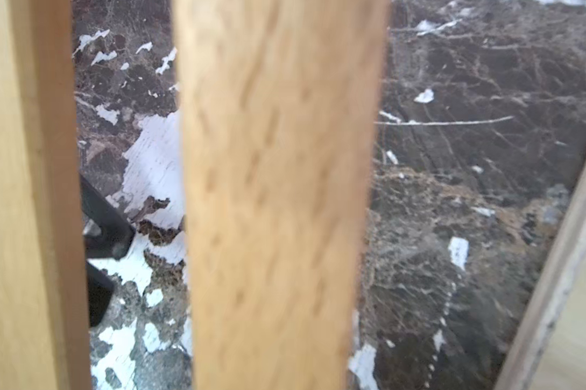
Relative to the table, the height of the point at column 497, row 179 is 0.0 inches.
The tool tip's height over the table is 2.4 inches.
